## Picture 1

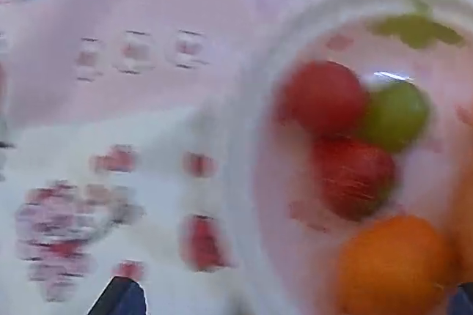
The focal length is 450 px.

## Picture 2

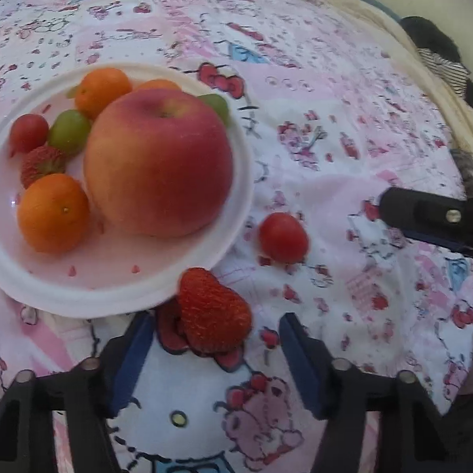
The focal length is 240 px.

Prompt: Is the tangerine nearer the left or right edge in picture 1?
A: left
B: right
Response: B

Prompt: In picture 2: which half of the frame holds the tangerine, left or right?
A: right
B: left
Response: B

